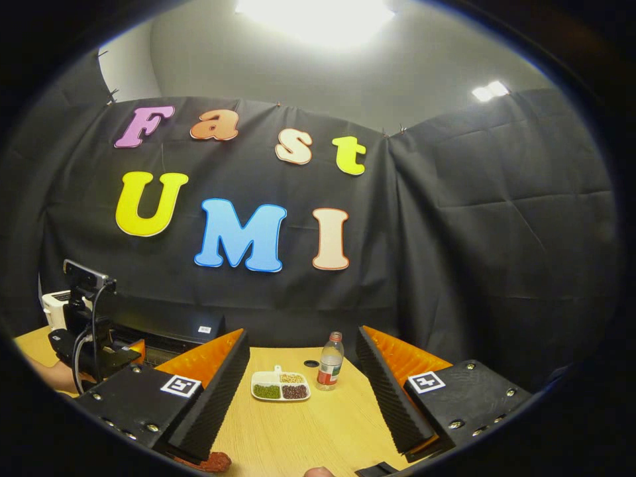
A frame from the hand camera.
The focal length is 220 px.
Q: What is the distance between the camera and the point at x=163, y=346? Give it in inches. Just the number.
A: 12.3
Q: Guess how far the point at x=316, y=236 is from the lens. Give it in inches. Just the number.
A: 34.2
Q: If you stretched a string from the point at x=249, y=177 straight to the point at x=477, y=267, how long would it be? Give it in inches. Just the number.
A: 39.4
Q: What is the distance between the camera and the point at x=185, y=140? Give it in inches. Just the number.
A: 28.9
